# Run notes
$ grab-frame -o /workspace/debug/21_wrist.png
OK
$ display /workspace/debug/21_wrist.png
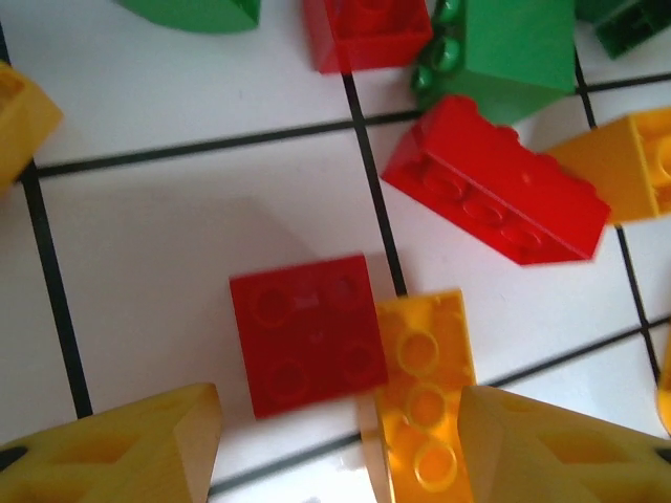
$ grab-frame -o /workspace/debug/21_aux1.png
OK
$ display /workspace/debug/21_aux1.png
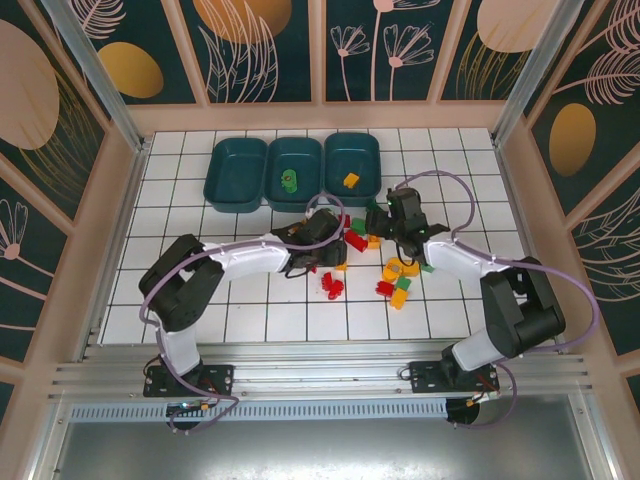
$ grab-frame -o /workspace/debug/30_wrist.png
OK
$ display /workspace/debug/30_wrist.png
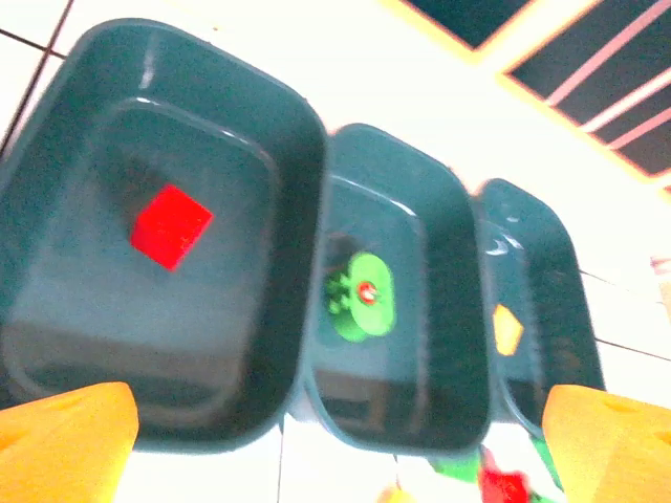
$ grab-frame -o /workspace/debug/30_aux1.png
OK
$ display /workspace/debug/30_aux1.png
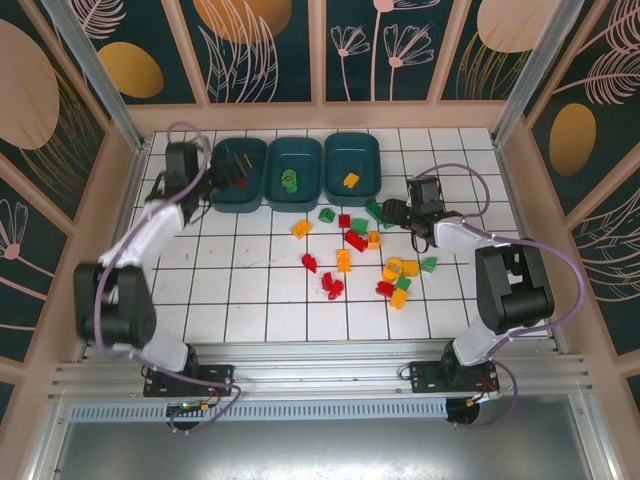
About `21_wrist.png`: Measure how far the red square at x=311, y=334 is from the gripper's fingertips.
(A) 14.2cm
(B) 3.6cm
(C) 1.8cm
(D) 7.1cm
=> C
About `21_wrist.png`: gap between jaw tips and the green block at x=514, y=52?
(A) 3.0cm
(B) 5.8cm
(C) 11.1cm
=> C
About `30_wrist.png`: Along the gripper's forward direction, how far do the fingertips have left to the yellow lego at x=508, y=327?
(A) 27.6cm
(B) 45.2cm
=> A
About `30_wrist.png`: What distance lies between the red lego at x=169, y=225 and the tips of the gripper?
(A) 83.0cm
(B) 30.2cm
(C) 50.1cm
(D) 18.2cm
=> D
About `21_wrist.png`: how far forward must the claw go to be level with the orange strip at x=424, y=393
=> 1.9cm
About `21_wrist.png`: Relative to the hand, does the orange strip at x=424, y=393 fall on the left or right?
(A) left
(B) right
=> B
